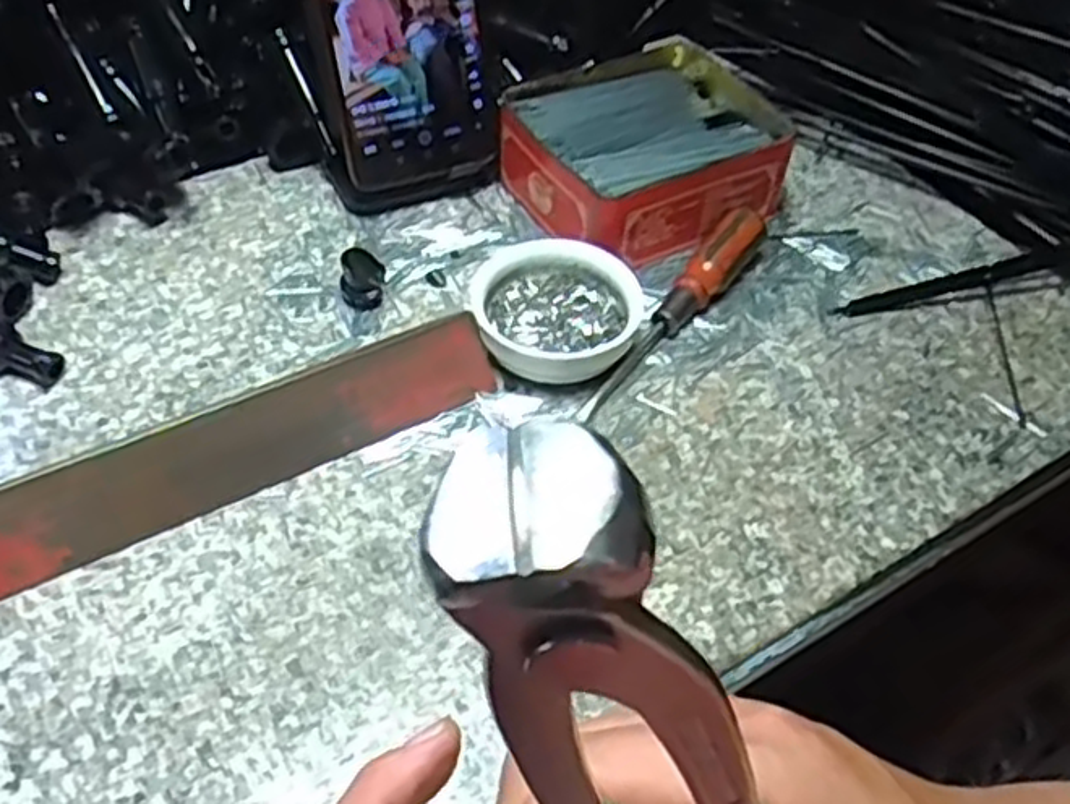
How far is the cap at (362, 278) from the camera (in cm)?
44.2
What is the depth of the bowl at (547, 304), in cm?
42.8
